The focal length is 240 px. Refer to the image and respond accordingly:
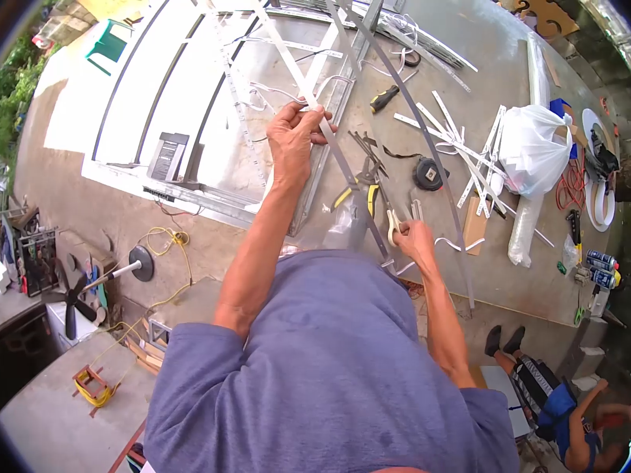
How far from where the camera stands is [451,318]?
387 mm

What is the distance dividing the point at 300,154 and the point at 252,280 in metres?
0.195

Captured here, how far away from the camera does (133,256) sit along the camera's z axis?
143.2 cm

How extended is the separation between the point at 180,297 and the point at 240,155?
1.116 metres

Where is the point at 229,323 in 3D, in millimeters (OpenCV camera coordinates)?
(-121, 121, 309)

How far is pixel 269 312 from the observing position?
353mm

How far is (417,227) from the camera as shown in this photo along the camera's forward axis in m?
0.484

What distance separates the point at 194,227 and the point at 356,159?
121.6 centimetres

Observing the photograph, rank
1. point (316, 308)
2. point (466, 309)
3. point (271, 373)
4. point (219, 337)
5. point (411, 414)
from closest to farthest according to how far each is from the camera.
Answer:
point (411, 414) → point (271, 373) → point (219, 337) → point (316, 308) → point (466, 309)

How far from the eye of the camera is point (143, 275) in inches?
56.80

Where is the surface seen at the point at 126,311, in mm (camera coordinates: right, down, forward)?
(-1594, 602, 1496)

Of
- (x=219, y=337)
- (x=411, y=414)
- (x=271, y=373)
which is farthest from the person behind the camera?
(x=219, y=337)

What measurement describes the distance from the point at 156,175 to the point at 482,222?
35.01 inches

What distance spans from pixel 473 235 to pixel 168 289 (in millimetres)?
1723

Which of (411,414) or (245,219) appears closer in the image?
(411,414)

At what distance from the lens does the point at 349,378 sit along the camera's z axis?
0.199 m

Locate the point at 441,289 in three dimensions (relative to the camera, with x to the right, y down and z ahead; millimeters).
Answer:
(240, 101, 412)

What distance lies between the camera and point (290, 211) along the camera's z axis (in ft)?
1.188

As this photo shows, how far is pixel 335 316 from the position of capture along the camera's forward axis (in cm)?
30.3

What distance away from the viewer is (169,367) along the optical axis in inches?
8.02

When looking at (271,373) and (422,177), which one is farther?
(422,177)

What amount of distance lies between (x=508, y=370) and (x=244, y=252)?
1769mm
